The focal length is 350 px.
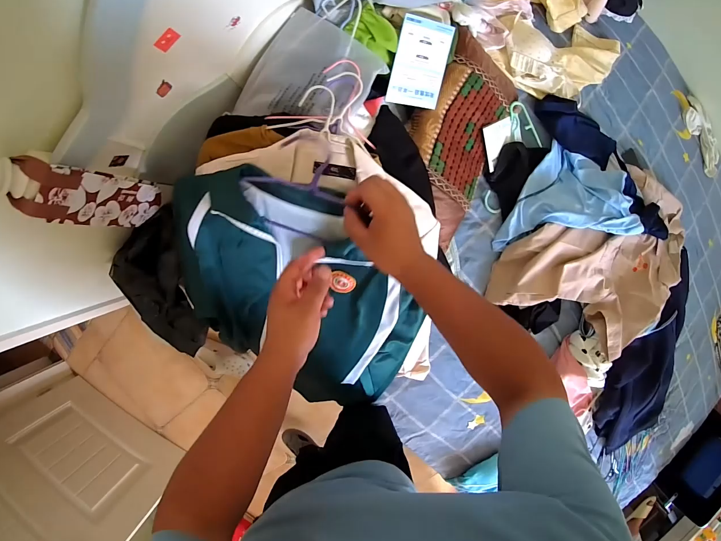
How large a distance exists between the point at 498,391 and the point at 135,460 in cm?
160.6

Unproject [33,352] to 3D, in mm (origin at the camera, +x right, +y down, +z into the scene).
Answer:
(-1870, 538, 1337)

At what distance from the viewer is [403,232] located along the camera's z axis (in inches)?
17.19

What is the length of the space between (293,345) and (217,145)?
14.39 inches

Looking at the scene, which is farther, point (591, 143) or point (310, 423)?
point (310, 423)

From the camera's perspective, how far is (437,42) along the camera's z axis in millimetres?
541

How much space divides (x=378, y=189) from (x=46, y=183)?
477mm

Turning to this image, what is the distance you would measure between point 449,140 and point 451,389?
60.1 centimetres

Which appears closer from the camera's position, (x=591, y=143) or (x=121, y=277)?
(x=591, y=143)

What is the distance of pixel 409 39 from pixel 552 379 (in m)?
0.573

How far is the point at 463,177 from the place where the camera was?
2.266ft

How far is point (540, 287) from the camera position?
2.488 feet

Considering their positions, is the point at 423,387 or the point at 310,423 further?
the point at 310,423

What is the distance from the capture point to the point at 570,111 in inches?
28.12

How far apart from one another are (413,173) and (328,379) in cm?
49.0

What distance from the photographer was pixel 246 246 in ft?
1.915

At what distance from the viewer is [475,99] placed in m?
0.649

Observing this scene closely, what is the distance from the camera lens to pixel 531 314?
814mm

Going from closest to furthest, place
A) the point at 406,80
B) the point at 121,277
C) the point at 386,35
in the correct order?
the point at 386,35 < the point at 406,80 < the point at 121,277

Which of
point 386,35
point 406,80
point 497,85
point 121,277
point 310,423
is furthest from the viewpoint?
point 310,423

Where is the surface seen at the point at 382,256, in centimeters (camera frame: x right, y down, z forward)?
(2.7, -1.7, 43.4)

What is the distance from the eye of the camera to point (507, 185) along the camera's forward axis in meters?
0.775

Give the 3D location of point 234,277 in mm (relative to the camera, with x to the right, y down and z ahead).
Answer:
(-230, 15, 617)
